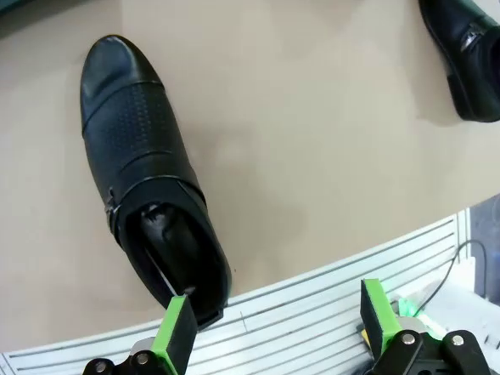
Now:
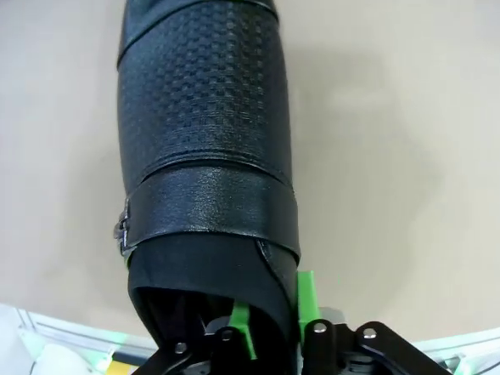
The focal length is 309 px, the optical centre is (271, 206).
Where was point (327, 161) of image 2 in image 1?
[207, 159]
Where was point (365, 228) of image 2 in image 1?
[244, 192]
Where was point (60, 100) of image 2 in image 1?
[40, 165]
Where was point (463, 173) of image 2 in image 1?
[295, 140]
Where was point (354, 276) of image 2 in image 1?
[250, 227]
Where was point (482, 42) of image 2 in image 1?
[282, 60]
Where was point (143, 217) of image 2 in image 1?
[118, 191]
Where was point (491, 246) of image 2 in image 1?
[340, 181]
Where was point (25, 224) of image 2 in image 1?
[22, 263]
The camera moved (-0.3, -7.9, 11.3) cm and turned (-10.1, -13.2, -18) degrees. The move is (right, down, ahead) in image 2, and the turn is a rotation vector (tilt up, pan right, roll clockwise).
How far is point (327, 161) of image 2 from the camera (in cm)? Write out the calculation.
Same point in image 1: (207, 159)
Lens distortion: small
With the camera's turn undone = (207, 159) rotated by (10.1, 13.2, 18) degrees = (304, 96)
Shift in y = 96 − 161 = -65 px
Pixels from centre = 96 − 206 = -110 px
Depth = (focal length × move down − pixels from centre × move ahead) / shift = (309 × (-7.9) − (-110) × 11.3) / (-65) = (-2441.1 − (-1243)) / (-65) = -1198.1 / (-65) = 18.4 cm
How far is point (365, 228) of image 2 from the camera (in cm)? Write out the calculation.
Same point in image 1: (244, 192)
Lens distortion: small
With the camera's turn undone = (244, 192) rotated by (10.1, 13.2, 18) degrees = (329, 140)
Shift in y = 140 − 228 = -88 px
Pixels from centre = 140 − 206 = -66 px
Depth = (focal length × move down − pixels from centre × move ahead) / shift = (309 × (-7.9) − (-66) × 11.3) / (-88) = (-2441.1 − (-745.8)) / (-88) = -1695.3 / (-88) = 19.3 cm
